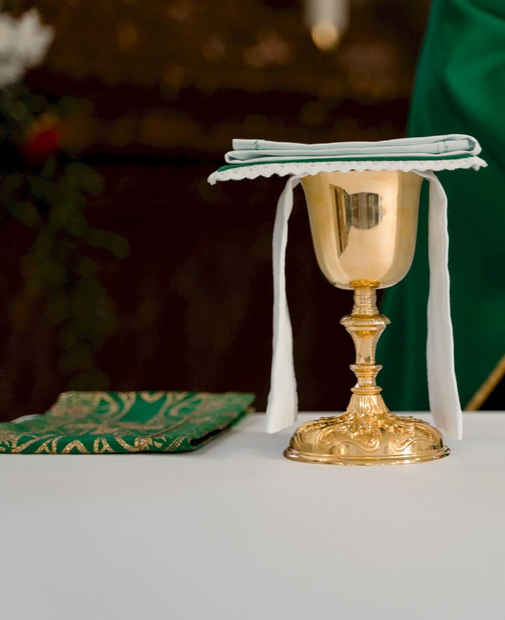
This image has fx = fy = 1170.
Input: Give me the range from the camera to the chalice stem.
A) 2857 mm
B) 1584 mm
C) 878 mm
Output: C) 878 mm
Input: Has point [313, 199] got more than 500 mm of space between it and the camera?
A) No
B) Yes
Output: B) Yes
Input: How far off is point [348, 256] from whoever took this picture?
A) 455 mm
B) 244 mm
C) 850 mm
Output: C) 850 mm
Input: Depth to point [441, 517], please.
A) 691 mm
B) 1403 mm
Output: A) 691 mm
